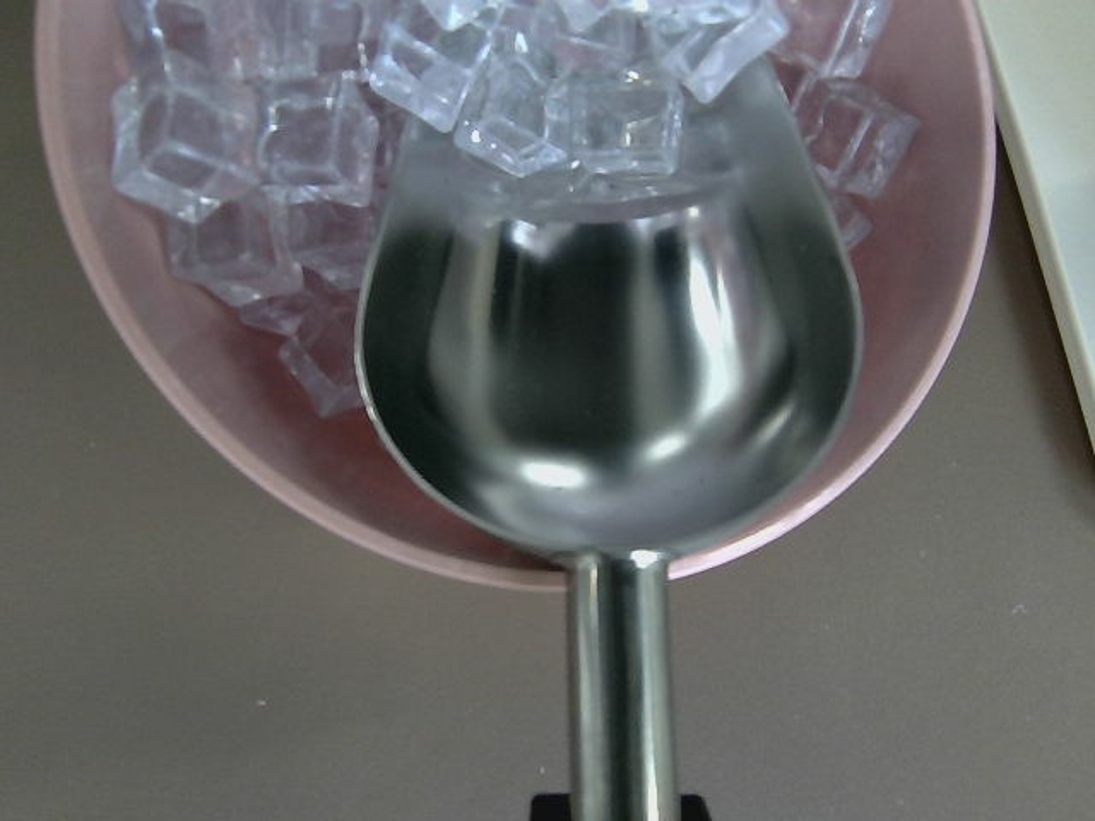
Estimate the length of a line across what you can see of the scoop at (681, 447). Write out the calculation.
Actual span: about 8.0 cm
Endpoints: (432, 495), (844, 416)
Apparent span = sqrt((844 - 432)^2 + (495 - 416)^2) = 420 px
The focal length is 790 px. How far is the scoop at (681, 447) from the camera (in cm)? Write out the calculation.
Depth = focal length * actual span / apparent span = 790 * 8.0 / 420 = 15.0 cm
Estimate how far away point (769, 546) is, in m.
0.260
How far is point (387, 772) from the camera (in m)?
0.229
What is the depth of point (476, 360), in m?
0.164
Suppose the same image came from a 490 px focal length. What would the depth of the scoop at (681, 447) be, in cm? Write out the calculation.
Depth = focal length * actual span / apparent span = 490 * 8.0 / 420 = 9.3 cm
